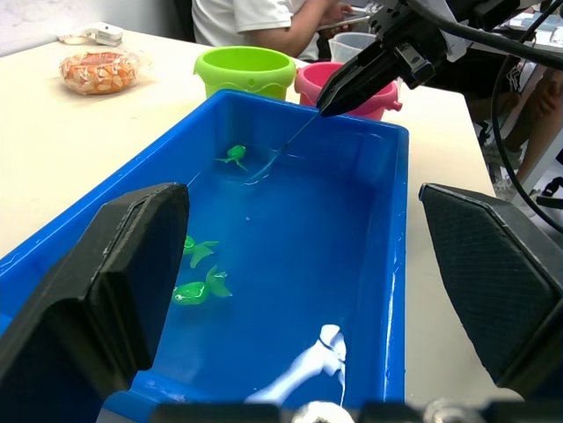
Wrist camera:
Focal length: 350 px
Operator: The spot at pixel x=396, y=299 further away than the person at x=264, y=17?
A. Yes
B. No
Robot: B.
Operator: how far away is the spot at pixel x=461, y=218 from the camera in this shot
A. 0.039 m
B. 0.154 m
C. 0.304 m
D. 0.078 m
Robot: D.
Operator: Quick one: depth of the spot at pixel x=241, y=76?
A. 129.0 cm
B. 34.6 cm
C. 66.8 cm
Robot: B.
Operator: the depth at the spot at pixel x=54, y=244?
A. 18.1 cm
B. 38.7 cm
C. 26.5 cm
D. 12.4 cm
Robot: A.
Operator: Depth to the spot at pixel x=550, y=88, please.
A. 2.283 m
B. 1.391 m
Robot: B.
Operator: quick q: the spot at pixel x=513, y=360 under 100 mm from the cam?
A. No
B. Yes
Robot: B.
